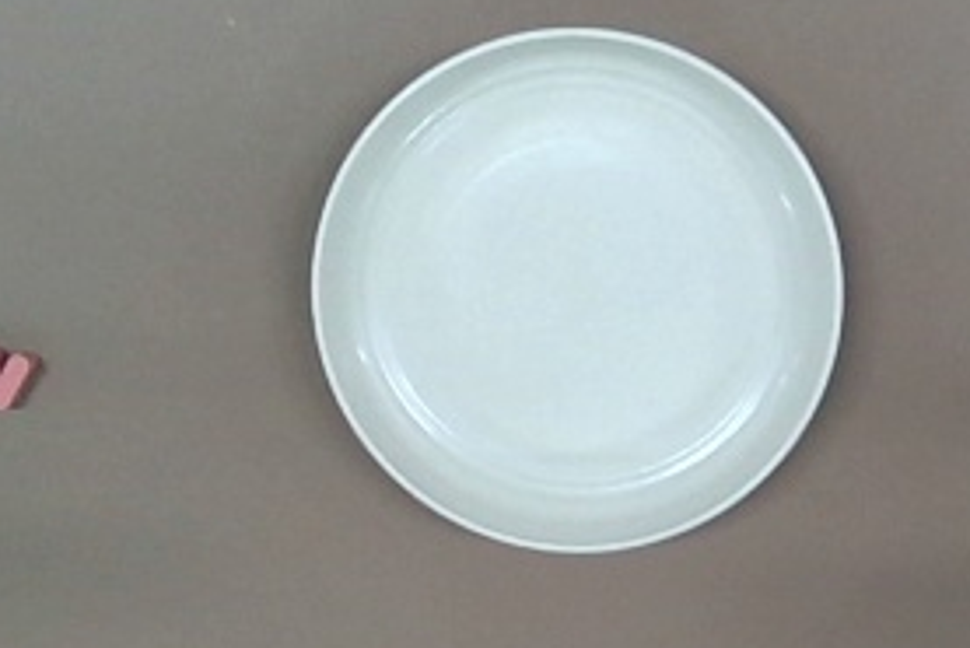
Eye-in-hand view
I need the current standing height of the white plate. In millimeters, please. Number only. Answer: 20
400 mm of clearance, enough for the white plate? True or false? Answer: true
